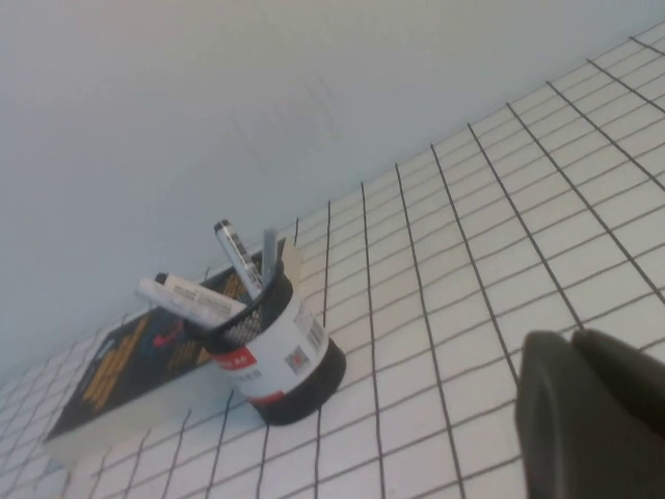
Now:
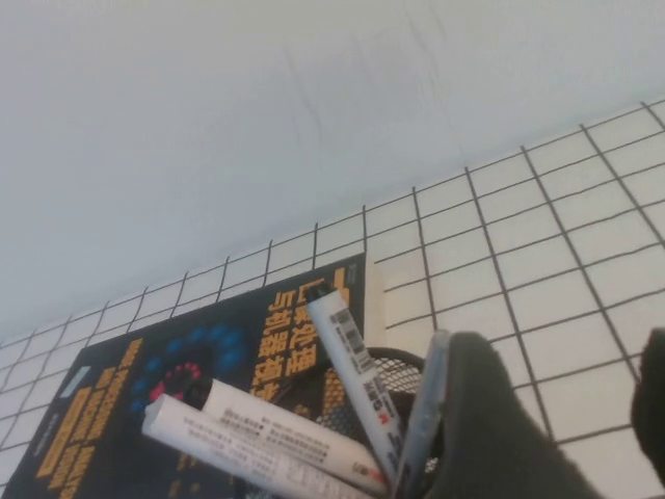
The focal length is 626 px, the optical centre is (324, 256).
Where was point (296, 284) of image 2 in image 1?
hidden
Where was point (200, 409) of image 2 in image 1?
[162, 284]
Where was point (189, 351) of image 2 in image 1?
hidden
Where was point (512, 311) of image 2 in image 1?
[368, 255]
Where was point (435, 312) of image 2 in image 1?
[329, 266]
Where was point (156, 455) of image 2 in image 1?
[155, 367]
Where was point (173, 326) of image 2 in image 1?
hidden
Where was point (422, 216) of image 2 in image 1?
[331, 216]
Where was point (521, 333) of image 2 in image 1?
[370, 265]
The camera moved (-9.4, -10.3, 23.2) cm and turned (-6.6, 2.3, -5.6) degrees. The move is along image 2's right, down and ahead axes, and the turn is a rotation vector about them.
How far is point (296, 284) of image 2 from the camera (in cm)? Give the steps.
Same point in image 1: hidden, so can't triangulate
Depth: about 47.1 cm
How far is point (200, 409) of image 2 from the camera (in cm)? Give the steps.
Same point in image 1: (162, 284)
Lens distortion: small
With the camera's turn undone = (162, 284) rotated by (6.6, -2.3, 5.6) degrees = (136, 194)
Shift in y = 194 - 409 = -215 px
Pixels from centre = 194 - 256 = -62 px
Depth = (focal length * move down - pixels from centre * move ahead) / shift = (626 * (-10.3) - (-62) * 23.2) / (-215) = (-6447.8 - (-1438.4)) / (-215) = -5009.4 / (-215) = 23.3 cm
